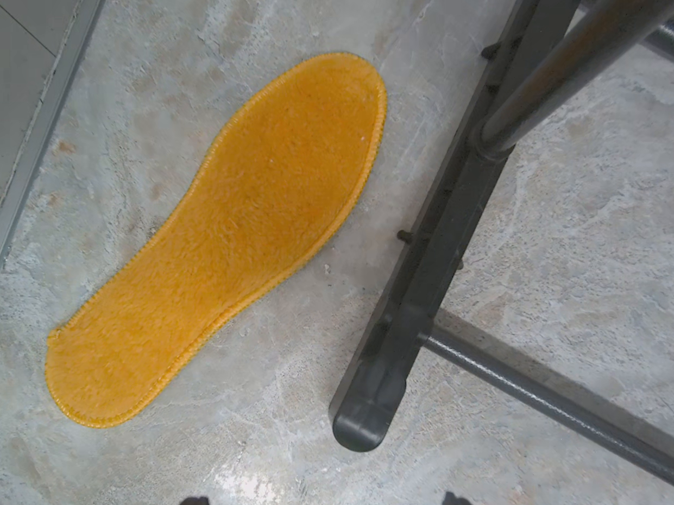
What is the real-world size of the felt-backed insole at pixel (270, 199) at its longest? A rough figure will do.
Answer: 9 inches
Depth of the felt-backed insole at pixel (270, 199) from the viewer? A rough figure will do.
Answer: 8 inches
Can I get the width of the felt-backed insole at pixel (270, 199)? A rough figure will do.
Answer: 3 inches
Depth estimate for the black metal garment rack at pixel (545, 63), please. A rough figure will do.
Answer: 5 inches
